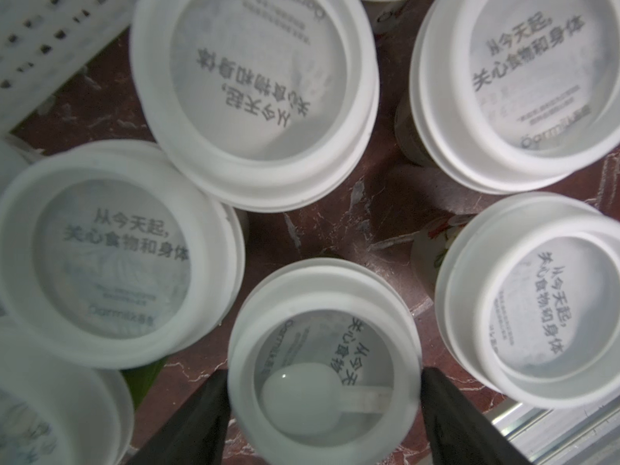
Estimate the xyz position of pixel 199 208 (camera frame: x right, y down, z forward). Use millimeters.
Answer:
(-33, -7, 81)

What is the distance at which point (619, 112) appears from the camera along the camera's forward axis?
7.5cm

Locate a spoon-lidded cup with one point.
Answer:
[324, 321]

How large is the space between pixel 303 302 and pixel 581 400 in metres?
0.10

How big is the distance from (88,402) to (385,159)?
0.16 m

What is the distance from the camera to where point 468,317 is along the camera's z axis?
0.279 ft

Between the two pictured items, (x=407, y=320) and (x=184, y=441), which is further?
(x=407, y=320)

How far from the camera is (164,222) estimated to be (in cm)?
9.2

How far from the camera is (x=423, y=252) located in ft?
0.45

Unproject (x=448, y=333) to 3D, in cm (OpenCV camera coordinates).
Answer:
(5.2, 3.5, 9.5)

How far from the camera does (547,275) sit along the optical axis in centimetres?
9.2

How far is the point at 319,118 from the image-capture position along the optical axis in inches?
3.29

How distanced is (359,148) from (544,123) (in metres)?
0.06

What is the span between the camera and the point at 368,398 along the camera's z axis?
0.304 feet

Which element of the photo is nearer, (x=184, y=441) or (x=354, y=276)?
(x=184, y=441)

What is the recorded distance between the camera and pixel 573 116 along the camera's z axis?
3.18 inches

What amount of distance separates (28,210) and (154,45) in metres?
0.06
